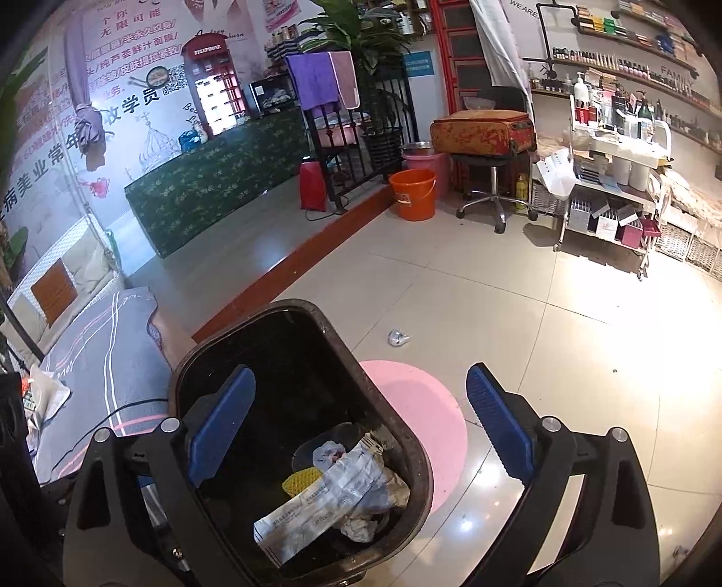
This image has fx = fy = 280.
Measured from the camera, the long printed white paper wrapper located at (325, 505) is 0.2 metres away.
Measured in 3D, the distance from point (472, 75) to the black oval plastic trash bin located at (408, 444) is 1.9 metres.
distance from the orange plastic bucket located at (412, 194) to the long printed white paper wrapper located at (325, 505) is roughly 1.5 metres
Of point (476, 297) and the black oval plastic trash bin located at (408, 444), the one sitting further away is point (476, 297).
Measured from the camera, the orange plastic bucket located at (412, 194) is 1.5 metres away.
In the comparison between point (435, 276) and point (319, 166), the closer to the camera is point (435, 276).
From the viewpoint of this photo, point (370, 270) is 1.3 metres away.
